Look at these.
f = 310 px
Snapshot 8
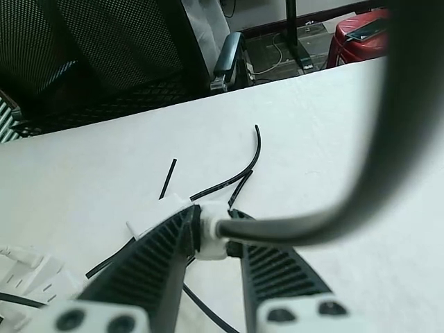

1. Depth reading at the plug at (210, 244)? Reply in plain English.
123 millimeters or so.
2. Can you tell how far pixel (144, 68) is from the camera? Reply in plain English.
Somewhere near 579 millimeters.
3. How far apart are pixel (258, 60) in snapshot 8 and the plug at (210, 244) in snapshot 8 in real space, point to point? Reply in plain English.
My estimate is 1525 millimeters.
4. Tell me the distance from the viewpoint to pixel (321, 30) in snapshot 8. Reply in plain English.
1608 millimeters or so.
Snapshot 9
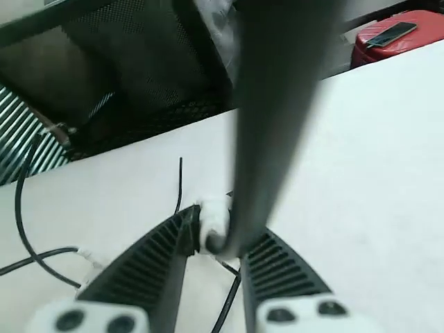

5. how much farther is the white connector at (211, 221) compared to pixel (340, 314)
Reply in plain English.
by 49 millimeters
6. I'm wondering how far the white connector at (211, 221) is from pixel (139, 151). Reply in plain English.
Roughly 336 millimeters.
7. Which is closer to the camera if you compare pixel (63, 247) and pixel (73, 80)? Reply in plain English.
pixel (63, 247)
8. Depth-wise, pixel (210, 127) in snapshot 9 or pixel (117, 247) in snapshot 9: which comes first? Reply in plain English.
That would be pixel (117, 247) in snapshot 9.
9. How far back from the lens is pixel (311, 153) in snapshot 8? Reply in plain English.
298 millimeters or so.
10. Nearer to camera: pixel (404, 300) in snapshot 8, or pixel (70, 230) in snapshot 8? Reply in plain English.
That's pixel (404, 300) in snapshot 8.
